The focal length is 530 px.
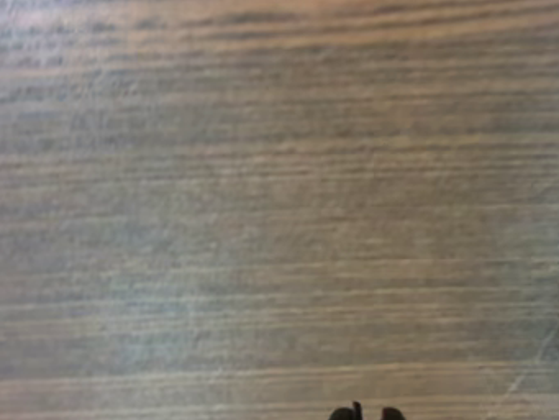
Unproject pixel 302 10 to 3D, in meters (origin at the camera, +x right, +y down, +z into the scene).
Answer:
(0.005, -0.038, 0.104)

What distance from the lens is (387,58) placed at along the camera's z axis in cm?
10.5

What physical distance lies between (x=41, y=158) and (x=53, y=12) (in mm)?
32

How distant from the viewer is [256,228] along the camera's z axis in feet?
0.417

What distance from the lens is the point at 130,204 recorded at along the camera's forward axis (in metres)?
0.129

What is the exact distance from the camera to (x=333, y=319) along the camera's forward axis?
13.5 cm

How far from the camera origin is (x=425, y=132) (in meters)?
0.111

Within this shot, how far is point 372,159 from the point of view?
115 millimetres

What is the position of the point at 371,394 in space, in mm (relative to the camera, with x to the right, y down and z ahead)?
(26, 52, 145)

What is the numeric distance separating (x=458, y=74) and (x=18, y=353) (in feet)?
0.441

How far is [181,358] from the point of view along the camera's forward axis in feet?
0.485

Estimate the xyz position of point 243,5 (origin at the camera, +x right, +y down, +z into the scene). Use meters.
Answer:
(-0.006, -0.039, 0.106)

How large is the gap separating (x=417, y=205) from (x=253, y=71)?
0.046 metres

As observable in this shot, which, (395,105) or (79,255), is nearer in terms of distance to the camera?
(395,105)

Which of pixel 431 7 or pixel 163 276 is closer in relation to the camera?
pixel 431 7

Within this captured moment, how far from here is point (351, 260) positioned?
0.127 m

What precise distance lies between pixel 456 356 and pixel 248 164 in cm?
7.4

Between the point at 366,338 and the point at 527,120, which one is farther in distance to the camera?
the point at 366,338

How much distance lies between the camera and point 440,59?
10.4 centimetres

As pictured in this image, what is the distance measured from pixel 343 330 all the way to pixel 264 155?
51 mm
